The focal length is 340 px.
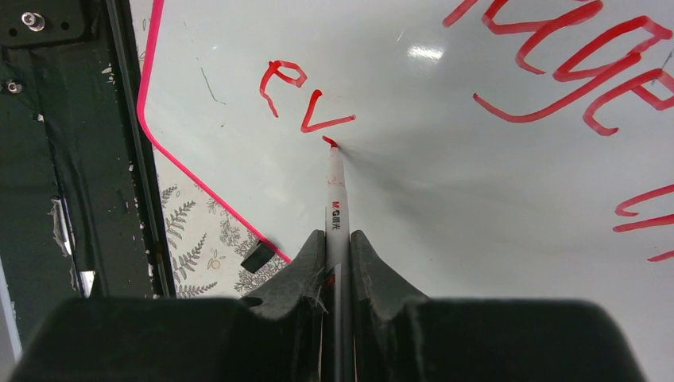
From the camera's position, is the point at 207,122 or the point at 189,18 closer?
the point at 189,18

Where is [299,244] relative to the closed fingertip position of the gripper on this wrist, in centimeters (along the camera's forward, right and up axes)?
(9.9, -2.9, -1.7)

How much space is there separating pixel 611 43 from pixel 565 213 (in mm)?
70

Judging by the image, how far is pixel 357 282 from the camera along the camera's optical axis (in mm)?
91

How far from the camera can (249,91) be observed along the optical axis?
0.186 m

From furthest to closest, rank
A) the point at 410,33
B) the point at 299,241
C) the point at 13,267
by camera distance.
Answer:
the point at 13,267
the point at 299,241
the point at 410,33

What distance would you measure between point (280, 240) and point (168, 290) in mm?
124

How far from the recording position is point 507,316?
1.30 inches

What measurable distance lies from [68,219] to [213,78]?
203 mm

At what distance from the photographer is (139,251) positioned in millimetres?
293

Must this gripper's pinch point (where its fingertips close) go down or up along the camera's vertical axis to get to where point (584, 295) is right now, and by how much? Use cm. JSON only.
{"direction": "down", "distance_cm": 3.2}

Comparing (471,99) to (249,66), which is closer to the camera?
(471,99)

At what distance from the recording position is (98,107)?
0.280m

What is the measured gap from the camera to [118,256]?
293mm

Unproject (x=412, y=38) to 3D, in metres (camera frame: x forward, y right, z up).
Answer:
(0.136, 0.029, 0.062)

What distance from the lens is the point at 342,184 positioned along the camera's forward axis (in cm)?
16.0

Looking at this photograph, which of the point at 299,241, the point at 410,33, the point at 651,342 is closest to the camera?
the point at 410,33

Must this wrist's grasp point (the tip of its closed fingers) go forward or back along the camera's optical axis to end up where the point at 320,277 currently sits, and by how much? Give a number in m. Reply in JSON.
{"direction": "back", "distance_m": 0.048}

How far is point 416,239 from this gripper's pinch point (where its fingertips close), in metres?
0.065

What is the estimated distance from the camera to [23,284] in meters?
0.289

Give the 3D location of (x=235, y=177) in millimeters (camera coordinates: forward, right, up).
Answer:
(234, -71, 12)

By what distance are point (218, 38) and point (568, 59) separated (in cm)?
15.6

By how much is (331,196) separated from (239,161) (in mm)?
96

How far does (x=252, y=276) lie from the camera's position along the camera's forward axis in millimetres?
291

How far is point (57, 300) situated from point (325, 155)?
27.9cm

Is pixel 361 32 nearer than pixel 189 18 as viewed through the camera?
Yes

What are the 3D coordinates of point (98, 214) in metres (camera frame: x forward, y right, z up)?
(0.289, -0.206, -0.017)
